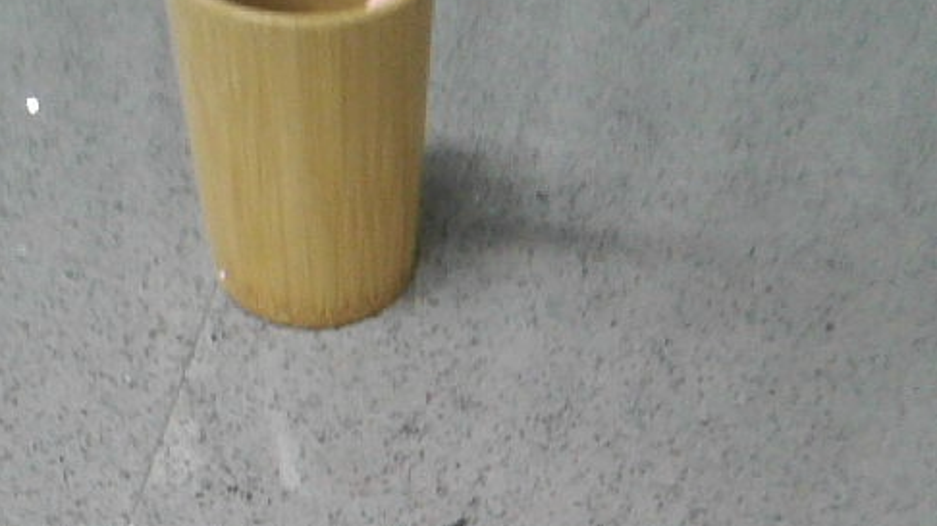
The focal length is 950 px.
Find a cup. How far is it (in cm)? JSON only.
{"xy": [303, 81], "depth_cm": 26.9}
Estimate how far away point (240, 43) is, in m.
0.262
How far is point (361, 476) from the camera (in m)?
0.320
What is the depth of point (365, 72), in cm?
27.2
